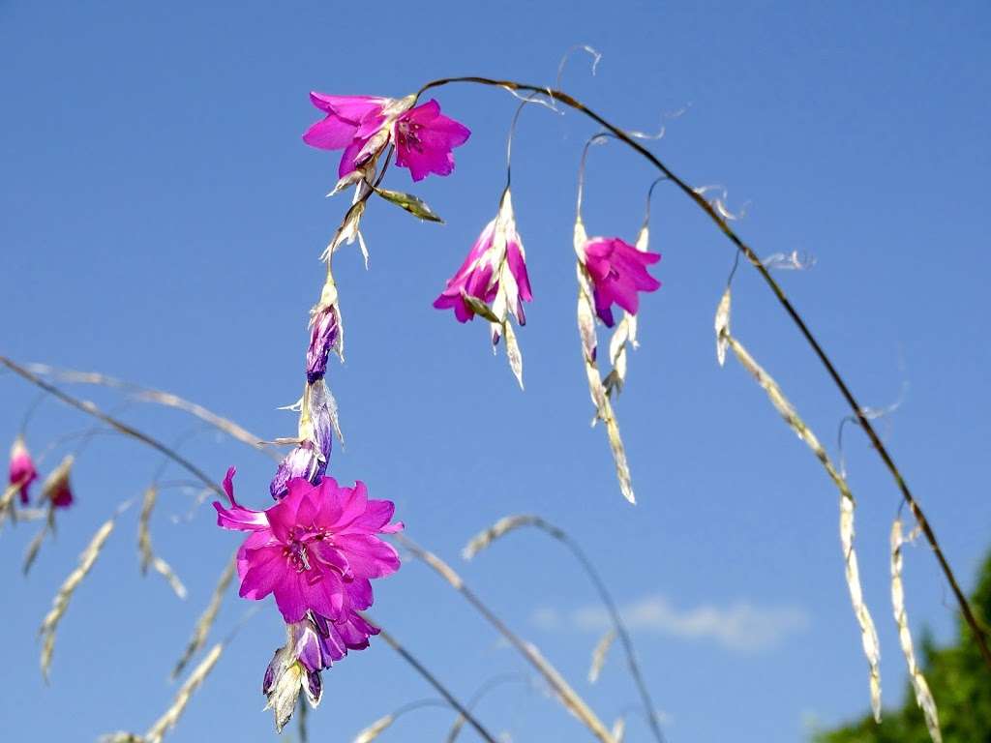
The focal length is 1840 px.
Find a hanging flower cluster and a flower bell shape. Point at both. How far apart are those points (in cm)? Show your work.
Hanging flower cluster: pixel (313, 542), depth ≈ 40.7 cm
Flower bell shape: pixel (313, 547), depth ≈ 40.7 cm
Offset across the image ≈ 0.1 cm
Depth offset = 40.7 − 40.7 = 0.0 cm
Total distance = √(offset across the image² + depth offset²) = √(0.1² + 0.0²) = 0.1 cm
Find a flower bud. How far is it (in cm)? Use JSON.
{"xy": [321, 341], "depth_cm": 41.5}
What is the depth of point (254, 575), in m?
0.418
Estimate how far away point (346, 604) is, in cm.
41.8
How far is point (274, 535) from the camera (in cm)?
41.2
